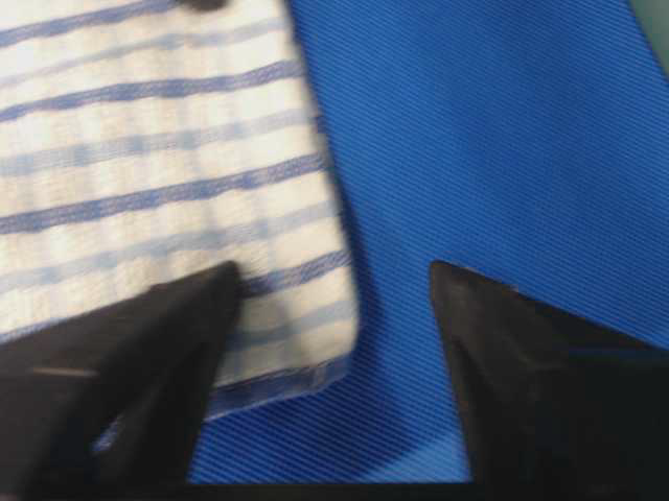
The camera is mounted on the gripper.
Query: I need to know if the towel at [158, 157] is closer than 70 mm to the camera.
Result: no
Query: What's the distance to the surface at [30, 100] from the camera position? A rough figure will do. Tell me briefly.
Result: Measured from the camera, the surface at [30, 100] is 158 mm away.
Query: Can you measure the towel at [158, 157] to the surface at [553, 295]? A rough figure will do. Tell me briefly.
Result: Taking depth into account, the towel at [158, 157] and the surface at [553, 295] are 105 mm apart.
